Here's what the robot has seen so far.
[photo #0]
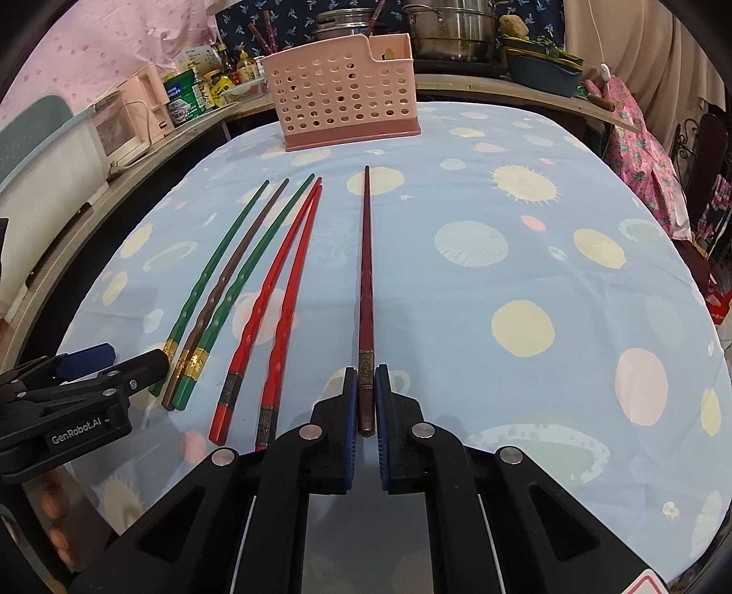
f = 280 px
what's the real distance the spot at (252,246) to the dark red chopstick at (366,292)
It's about 11.0 cm.
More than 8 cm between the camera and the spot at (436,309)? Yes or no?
yes
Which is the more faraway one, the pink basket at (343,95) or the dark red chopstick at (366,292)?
Farther: the pink basket
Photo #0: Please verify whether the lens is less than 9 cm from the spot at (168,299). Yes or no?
no
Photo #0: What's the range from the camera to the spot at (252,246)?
It's about 20.8 cm away.
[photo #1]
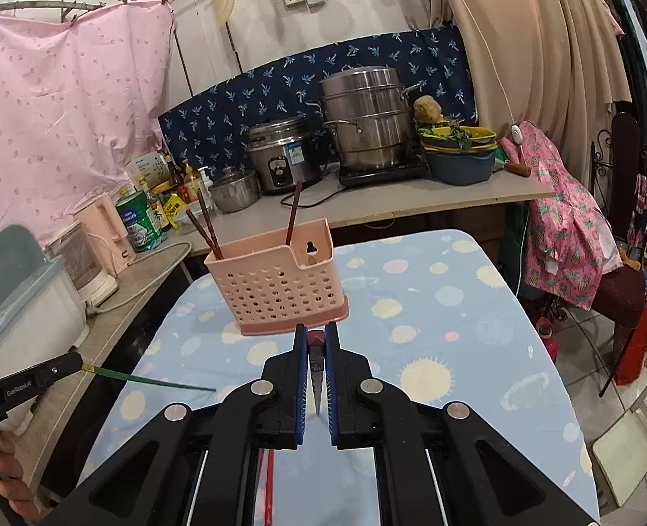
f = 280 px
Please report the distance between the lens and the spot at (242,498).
The depth is 3.8 cm.
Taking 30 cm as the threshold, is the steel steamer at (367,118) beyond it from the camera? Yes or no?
yes
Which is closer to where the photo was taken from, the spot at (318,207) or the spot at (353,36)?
I'd say the spot at (318,207).
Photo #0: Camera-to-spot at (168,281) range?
The depth is 20.3 cm.
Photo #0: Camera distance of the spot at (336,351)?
The camera is 14.1 cm from the spot at (336,351).
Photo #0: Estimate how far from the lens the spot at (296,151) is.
Maybe 33.6 cm.
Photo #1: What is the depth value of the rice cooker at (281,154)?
About 89.0 cm from the camera.
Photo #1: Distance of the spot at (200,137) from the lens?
Looks like 114.6 cm.
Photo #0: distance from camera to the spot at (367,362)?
Approximately 13.3 cm.
